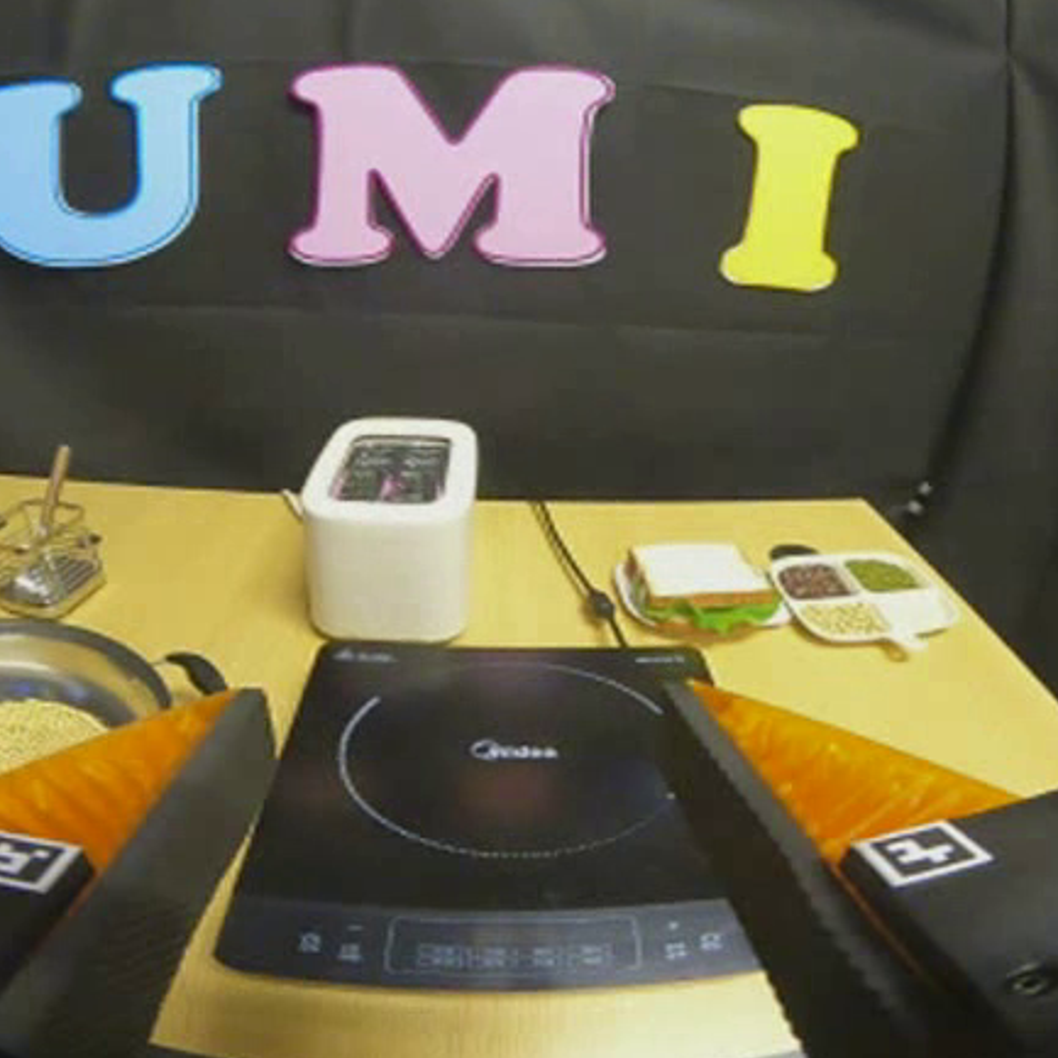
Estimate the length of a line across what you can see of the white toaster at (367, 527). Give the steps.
Actual size ≈ 11.7 cm
Opposite edges: (307, 524), (470, 534)
Size in the image = √((470 − 307)² + (534 − 524)²) = 163 px
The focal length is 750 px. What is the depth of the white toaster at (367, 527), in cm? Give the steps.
Distance = focal length × actual size / size in the image = 750 × 11.7 / 163 = 53.8 cm
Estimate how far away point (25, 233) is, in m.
0.76
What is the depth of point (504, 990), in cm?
23.0
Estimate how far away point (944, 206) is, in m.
0.78
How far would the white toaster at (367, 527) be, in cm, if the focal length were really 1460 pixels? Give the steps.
Distance = focal length × actual size / size in the image = 1460 × 11.7 / 163 = 104.8 cm
